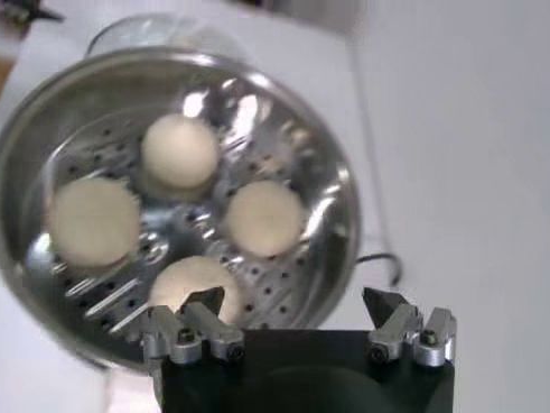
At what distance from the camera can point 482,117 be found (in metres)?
0.691

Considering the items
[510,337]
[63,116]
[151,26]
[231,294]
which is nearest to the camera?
[231,294]

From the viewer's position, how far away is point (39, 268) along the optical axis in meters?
0.298

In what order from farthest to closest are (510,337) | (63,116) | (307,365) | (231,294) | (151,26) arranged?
(151,26) → (510,337) → (63,116) → (231,294) → (307,365)

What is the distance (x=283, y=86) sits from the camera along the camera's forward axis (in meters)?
0.383

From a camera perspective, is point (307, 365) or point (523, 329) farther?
point (523, 329)

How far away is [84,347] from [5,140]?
165 millimetres

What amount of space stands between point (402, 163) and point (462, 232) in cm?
16.1

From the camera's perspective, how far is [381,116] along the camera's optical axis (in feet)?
2.337

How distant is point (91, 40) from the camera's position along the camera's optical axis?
61.3 centimetres

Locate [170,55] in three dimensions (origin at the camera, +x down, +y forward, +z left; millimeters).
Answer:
(-148, 361, 102)

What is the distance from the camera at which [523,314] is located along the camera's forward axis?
0.585 metres

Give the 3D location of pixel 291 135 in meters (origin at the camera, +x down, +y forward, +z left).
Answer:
(-0.078, 0.406, -0.019)

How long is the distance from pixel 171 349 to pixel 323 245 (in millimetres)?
247

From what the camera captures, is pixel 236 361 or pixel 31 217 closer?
pixel 236 361

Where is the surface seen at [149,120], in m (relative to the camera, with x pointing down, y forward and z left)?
(-0.094, 0.401, 0.137)

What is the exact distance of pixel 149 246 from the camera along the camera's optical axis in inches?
13.28

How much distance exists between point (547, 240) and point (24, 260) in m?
0.777

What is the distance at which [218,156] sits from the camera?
40.4 cm

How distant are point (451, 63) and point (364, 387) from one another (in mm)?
721

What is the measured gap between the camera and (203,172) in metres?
0.364

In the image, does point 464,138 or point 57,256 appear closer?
point 57,256

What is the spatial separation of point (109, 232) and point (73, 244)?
0.027 m
